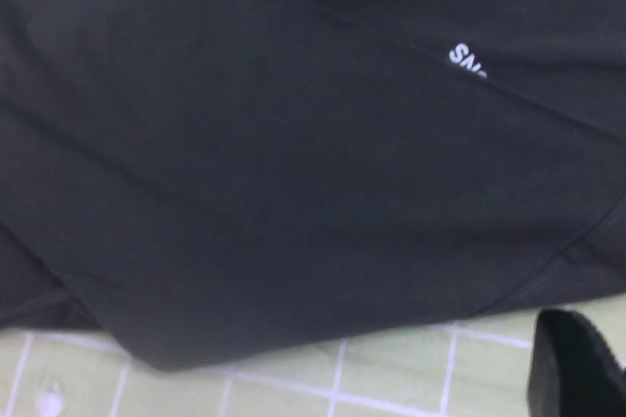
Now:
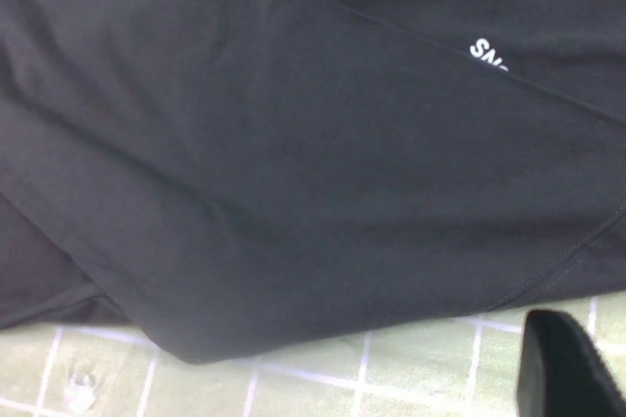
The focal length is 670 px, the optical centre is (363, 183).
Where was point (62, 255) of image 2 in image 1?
[33, 258]
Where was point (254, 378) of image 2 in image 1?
[228, 387]
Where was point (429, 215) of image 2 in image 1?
[406, 221]
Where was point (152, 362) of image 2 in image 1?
[123, 369]
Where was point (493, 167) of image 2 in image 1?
[471, 174]
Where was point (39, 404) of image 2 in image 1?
[8, 412]
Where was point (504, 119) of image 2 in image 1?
[482, 126]
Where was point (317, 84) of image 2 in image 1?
[295, 88]
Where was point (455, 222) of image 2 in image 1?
[433, 229]
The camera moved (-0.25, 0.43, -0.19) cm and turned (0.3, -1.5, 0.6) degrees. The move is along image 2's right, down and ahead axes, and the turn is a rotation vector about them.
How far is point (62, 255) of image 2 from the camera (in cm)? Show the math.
Same point in image 1: (33, 258)
Lens distortion: small
Without the rotation = (33, 258) rotated by (-0.3, 1.5, -0.6) degrees = (55, 264)
Parallax in y = 264 - 255 = 9 px, too small to triangulate
Estimated depth ≈ 32.7 cm
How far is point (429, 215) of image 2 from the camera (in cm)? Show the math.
Same point in image 1: (406, 221)
Lens distortion: small
Without the rotation = (406, 221) rotated by (-0.3, 1.5, -0.6) degrees = (424, 224)
Parallax in y = 224 - 215 = 9 px, too small to triangulate
Estimated depth ≈ 32.0 cm
